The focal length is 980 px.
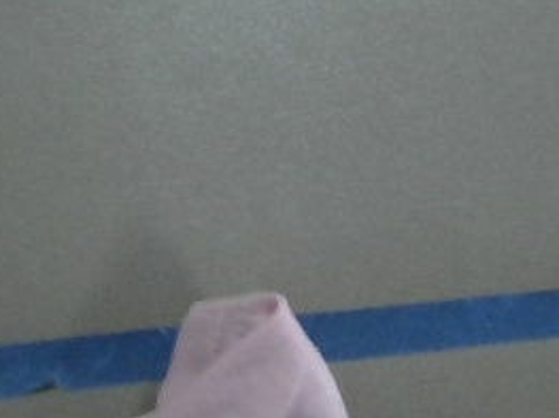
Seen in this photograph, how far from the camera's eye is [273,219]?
0.203 meters

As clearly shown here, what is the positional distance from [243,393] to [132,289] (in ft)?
0.104

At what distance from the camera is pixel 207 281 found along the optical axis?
19.6cm

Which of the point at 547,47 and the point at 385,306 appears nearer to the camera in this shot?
the point at 385,306

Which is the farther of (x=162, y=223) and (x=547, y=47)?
(x=547, y=47)

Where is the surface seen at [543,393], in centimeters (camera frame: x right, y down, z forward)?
(5.3, 3.7, 20.8)

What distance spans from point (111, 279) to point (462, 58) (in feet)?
0.305

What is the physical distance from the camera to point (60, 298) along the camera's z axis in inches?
7.42

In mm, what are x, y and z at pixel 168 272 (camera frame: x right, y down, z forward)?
(-22, 13, 195)

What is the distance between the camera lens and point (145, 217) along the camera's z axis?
0.644 feet

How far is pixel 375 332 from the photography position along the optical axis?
0.663ft

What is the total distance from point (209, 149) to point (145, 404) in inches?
2.08

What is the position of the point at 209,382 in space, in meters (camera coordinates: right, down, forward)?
(-0.013, 0.031, 0.179)

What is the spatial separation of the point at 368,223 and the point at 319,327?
25 mm

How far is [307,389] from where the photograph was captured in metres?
0.178

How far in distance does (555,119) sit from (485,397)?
0.212ft

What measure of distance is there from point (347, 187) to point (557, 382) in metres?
0.058

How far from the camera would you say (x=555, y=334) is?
211 mm

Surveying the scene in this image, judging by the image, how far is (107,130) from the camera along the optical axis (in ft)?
0.652

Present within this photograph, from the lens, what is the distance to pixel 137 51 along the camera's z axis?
20.4 centimetres
